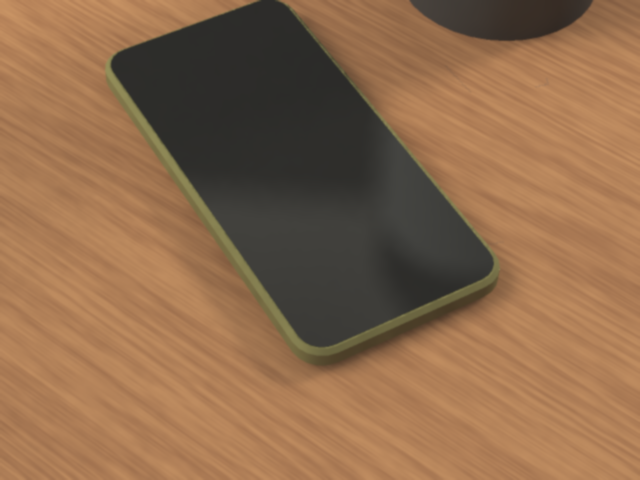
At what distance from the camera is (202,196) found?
56.4 centimetres

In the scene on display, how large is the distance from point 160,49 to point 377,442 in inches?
6.95

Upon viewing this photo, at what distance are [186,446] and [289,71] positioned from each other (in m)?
0.155

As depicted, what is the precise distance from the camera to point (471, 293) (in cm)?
54.2

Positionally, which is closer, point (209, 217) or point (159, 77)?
point (209, 217)

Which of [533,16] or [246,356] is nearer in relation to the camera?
[246,356]

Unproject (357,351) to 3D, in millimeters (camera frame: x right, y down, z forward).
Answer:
(12, 34, 531)

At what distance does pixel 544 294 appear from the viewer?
55.0cm

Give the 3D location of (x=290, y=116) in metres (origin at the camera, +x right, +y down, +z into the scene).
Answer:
(-0.010, -0.042, 0.589)

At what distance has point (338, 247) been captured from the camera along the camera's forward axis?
55.1 centimetres

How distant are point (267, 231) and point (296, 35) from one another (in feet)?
0.306

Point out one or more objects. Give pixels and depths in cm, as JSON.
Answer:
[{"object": "phone", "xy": [301, 181], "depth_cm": 56.9}]

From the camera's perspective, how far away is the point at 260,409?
0.519 metres

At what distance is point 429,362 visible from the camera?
532 mm

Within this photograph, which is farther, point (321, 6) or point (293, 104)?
point (321, 6)

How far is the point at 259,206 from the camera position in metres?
0.562

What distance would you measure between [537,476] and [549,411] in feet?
0.078

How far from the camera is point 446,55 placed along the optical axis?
0.622 metres
